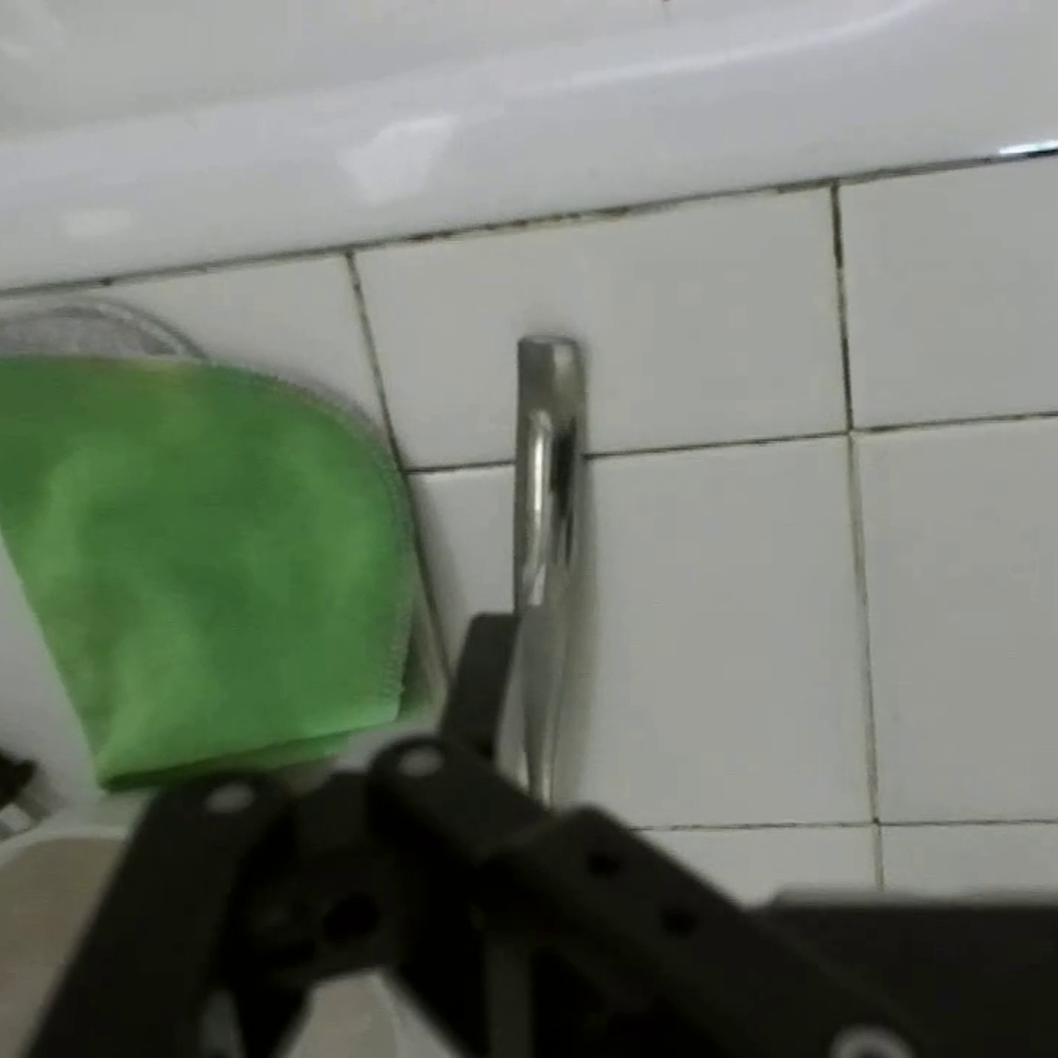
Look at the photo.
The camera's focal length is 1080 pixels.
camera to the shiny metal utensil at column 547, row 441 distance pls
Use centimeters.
25.7 cm
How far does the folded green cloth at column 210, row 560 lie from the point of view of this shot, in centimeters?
26.6 cm
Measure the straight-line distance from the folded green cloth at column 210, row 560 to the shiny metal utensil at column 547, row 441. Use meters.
0.089 m
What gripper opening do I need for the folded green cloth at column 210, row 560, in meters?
0.104 m
